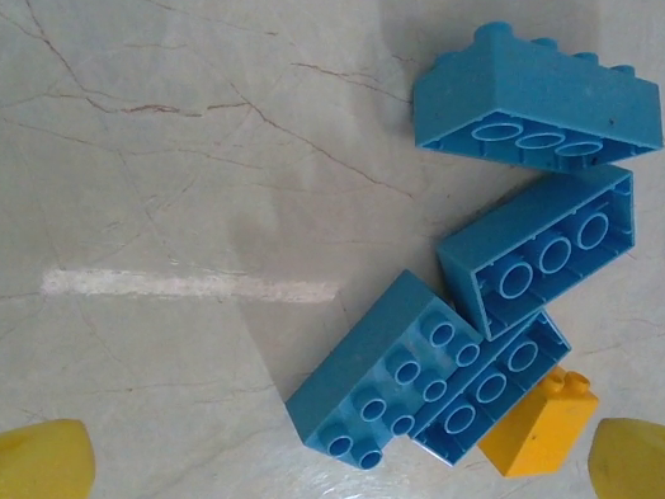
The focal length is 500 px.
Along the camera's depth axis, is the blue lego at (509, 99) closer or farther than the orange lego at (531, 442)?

Closer.

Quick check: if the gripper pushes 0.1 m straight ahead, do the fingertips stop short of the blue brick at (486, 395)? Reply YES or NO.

NO.

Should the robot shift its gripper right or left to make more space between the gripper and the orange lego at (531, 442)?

Left.

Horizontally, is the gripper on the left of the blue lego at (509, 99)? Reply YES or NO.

YES.

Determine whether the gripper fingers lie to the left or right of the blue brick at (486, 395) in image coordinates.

Left.

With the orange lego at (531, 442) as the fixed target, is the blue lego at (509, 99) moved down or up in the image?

Down.

